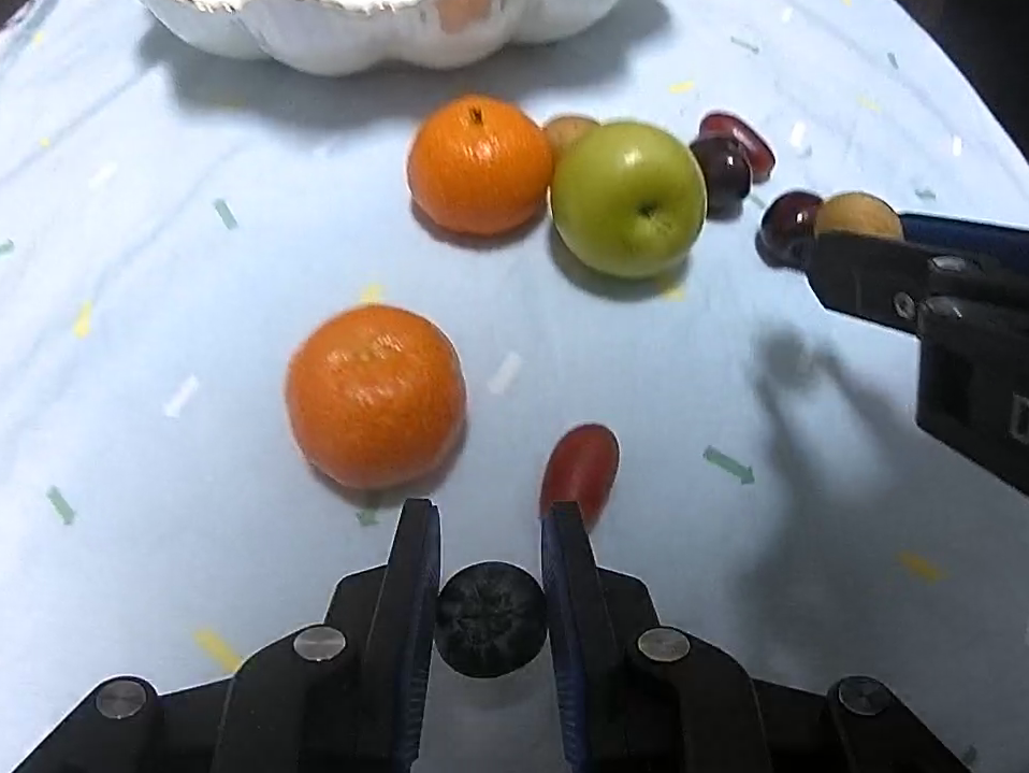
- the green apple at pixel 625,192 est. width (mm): 47
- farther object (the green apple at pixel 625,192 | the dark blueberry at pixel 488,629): green apple
